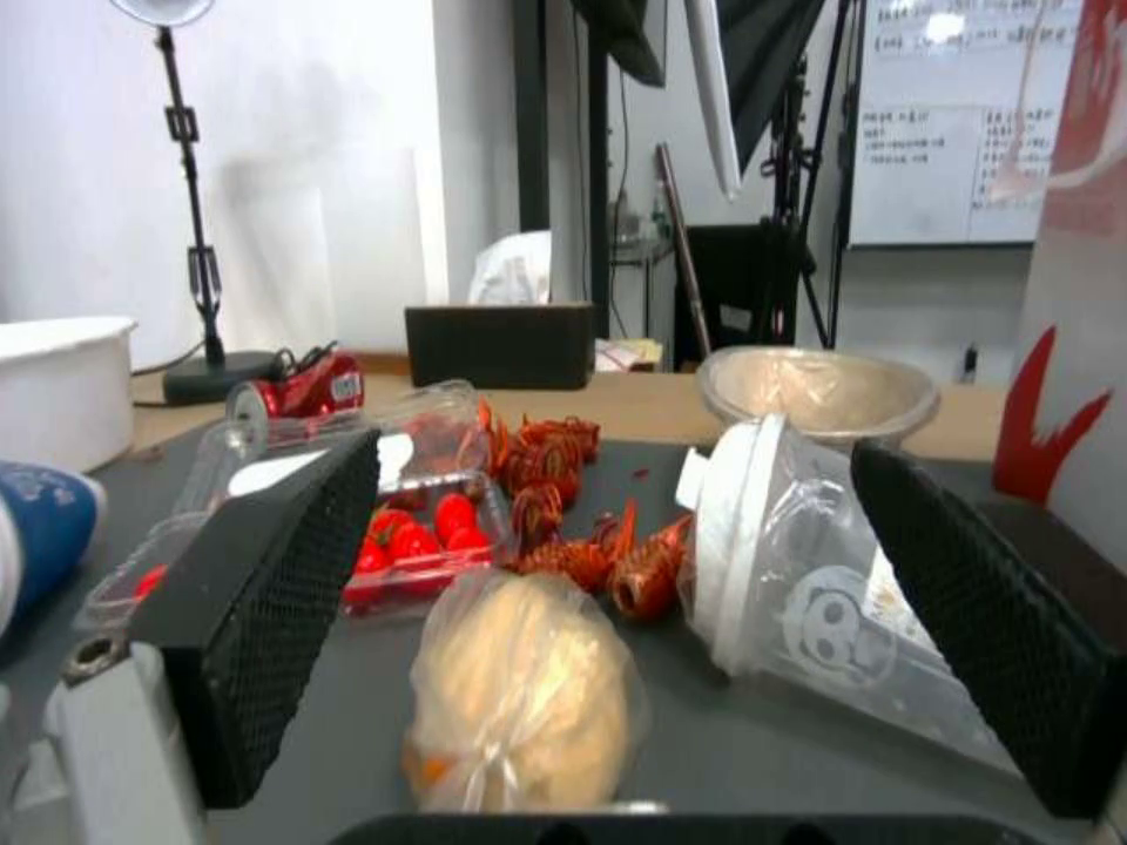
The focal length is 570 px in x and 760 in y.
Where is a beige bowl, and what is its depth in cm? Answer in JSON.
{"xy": [839, 400], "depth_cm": 46.6}
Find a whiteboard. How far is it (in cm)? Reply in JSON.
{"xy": [940, 60], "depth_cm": 208.5}
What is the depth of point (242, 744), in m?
0.075
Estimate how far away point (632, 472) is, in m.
0.480
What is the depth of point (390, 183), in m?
0.759
